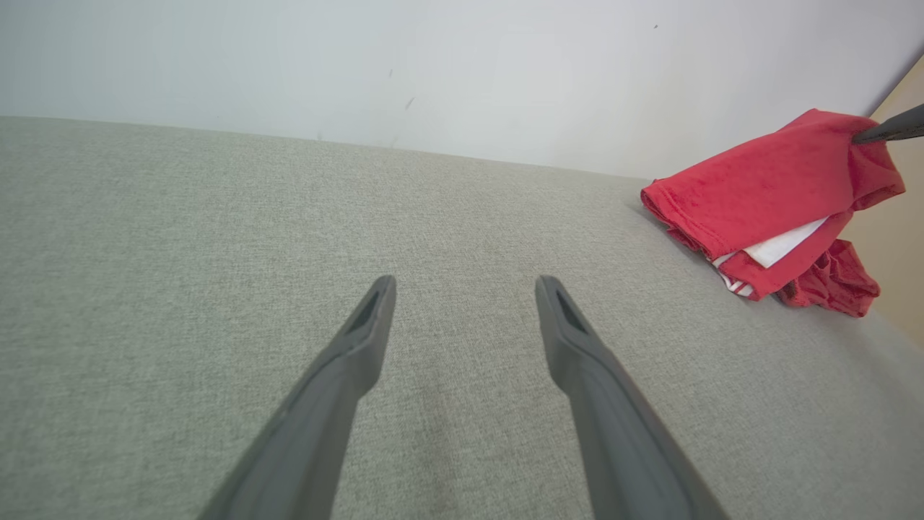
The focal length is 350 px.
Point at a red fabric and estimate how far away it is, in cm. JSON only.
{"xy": [797, 178], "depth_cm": 31.4}
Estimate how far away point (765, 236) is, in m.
0.312
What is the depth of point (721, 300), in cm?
28.4
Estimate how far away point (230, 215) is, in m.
0.205
